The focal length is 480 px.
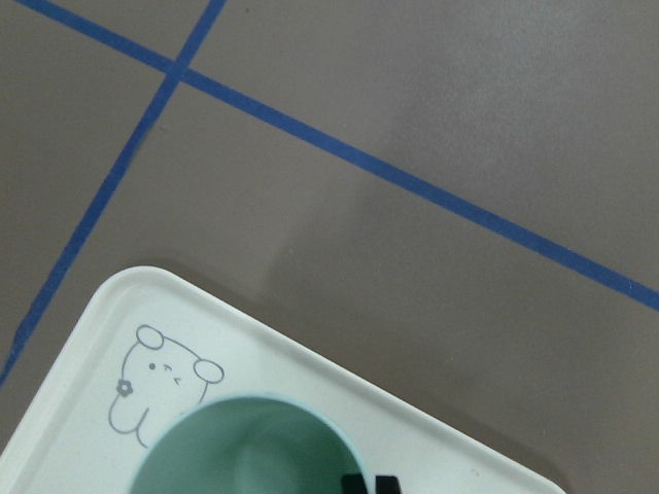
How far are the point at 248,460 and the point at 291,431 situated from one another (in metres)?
0.03

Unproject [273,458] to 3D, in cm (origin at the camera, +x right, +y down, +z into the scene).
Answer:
(-2.7, 10.2, 22.7)

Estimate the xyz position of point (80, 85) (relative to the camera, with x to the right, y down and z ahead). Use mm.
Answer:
(-156, -100, 296)

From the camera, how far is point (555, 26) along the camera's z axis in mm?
287

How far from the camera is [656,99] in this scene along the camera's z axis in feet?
0.92

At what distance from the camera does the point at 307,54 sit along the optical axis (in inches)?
11.49

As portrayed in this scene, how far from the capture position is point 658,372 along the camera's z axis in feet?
0.88

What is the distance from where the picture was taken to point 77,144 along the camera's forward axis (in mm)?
293

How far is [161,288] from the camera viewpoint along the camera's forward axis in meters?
0.28

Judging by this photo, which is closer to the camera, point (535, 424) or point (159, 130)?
point (535, 424)

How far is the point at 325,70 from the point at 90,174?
0.16 m

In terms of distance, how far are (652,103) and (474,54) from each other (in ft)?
0.36

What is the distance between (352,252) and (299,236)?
3.3 cm

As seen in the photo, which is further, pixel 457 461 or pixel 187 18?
pixel 187 18

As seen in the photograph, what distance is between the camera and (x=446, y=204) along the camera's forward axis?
0.915 ft

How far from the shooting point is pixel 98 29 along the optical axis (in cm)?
29.9

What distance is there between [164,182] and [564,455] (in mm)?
280

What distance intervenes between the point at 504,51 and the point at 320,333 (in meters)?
0.20

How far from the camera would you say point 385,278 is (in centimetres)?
27.8

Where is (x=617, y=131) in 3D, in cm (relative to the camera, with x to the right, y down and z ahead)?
(17.0, -6.7, 27.9)

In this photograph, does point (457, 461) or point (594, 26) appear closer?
point (457, 461)
